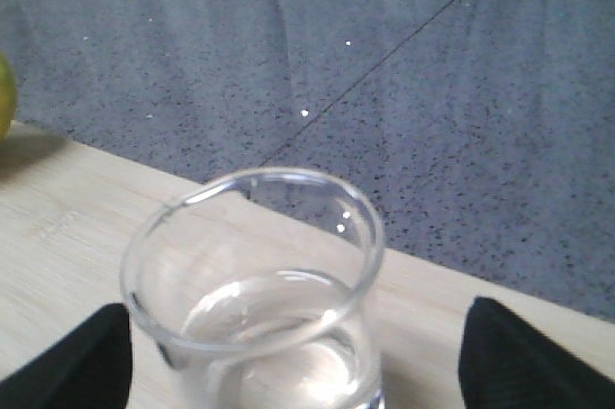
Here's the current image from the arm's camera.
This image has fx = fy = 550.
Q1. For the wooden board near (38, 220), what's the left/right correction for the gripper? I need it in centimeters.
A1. Left 10.2 centimetres.

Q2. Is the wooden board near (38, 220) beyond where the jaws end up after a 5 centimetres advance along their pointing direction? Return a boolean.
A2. True

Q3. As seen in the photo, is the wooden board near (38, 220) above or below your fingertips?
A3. Above.

